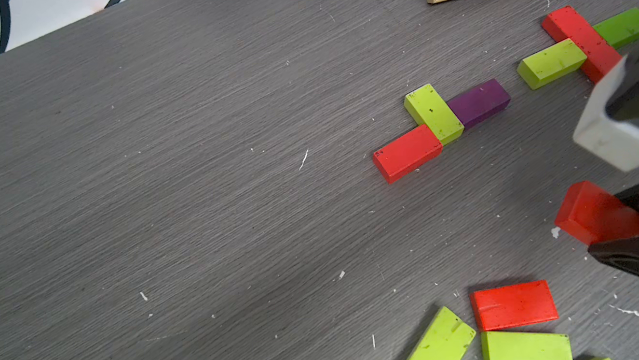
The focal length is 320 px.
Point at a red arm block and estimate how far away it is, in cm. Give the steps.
Position in the image: (594, 215)
Edge pixels: (597, 242), (621, 202)
Apparent size = √((621 − 597)² + (242 − 202)²) = 47 px
True size ≈ 2.9 cm
Depth = focal length × true size ÷ apparent size = 320 × 2.9 ÷ 47 = 19.7 cm
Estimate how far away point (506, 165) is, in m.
0.311
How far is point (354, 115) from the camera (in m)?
0.343
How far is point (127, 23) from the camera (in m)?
0.428
